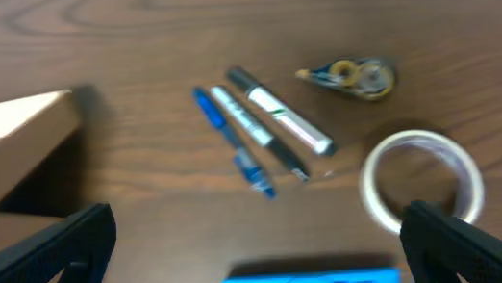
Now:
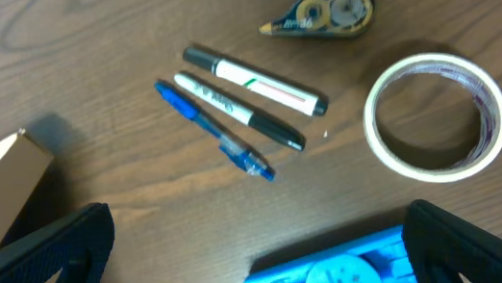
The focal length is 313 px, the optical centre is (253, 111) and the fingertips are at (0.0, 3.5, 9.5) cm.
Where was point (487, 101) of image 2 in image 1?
[466, 183]
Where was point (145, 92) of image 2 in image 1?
[182, 93]
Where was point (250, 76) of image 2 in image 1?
[278, 107]
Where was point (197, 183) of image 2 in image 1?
[204, 183]
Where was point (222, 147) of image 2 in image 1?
[236, 159]
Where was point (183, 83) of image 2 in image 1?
[218, 95]
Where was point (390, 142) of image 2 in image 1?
[381, 196]
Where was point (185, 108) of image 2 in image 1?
[214, 116]
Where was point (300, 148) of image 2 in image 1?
[305, 179]
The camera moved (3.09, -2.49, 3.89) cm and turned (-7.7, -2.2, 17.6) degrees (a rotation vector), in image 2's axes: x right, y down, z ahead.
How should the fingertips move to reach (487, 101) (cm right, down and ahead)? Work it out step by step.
Same point in image 1: (466, 183)
Lens distortion: small
Corrected for the turn = (466, 183) rotated by (7.7, 2.2, -17.6) degrees = (488, 71)
Disparity in y = 71 − 101 = -30 px
Pixels from centre = 71 − 111 = -40 px
Depth = (focal length × move down − pixels from centre × move ahead) ÷ disparity = (313 × (-2.49) − (-40) × 3.89) ÷ (-30) = (-779.37 − (-155.6)) ÷ (-30) = -623.77 ÷ (-30) = 20.8 cm
Right of the camera ≈ 15.7 cm
Down from the camera ≈ -0.7 cm
Offset = (right, down, depth) − fingertips = (15.7, -0.7, 20.8) − (0.0, 3.5, 9.5) = (15.7, -4.2, 11.3) cm
If I closed now, would that point be between the fingertips? no
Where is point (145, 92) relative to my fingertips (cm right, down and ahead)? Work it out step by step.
Same point in image 1: (182, 93)
Lens distortion: small
Corrected for the turn = (182, 93) rotated by (7.7, 2.2, -17.6) degrees = (185, 72)
Disparity in x = 185 − 145 = 40 px
Pixels from centre = 185 − 253 = -68 px
Depth = (focal length × move right − pixels from centre × move ahead) ÷ disparity = (313 × 3.09 − (-68) × 3.89) ÷ 40 = (967.17 − (-264.52)) ÷ 40 = 1231.69 ÷ 40 = 30.8 cm
Right of the camera = (x − centre x) × depth ÷ focal length = (145 − 253) × 30.8 ÷ 313 = -10.6 cm
Down from the camera = (y − centre y) × depth ÷ focal length = (92 − 111) × 30.8 ÷ 313 = -1.9 cm
Offset = (right, down, depth) − fingertips = (-10.6, -1.9, 30.8) − (0.0, 3.5, 9.5) = (-10.6, -5.4, 21.3) cm
If I closed now, would that point be between the fingertips? no
